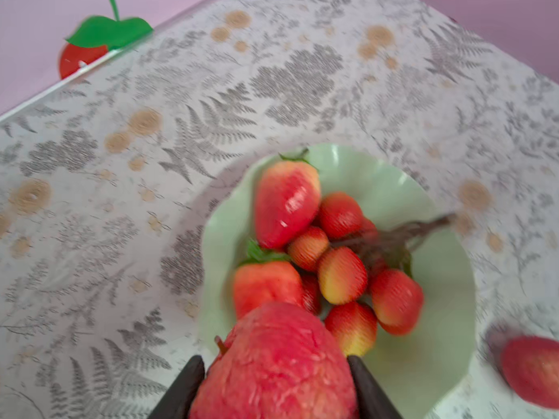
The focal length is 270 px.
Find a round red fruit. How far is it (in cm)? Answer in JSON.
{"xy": [549, 375], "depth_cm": 21.8}
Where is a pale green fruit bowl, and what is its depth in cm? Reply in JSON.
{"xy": [417, 365], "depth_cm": 21.9}
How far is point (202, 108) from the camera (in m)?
0.356
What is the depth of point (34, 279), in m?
0.275
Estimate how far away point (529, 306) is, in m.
0.275
